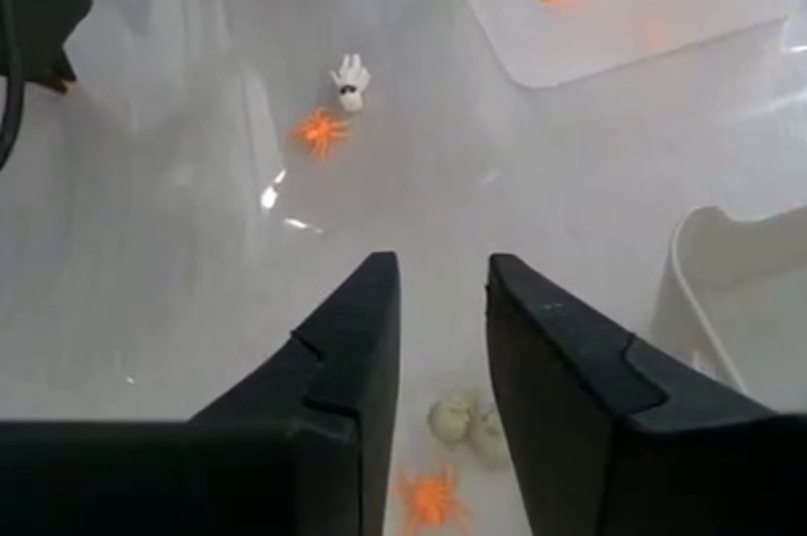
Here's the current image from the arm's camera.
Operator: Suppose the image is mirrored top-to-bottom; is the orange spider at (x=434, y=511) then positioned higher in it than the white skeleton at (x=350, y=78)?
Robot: yes
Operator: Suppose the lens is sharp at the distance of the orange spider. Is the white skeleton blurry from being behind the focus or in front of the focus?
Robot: behind the focus
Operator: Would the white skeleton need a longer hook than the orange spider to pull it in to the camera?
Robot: yes
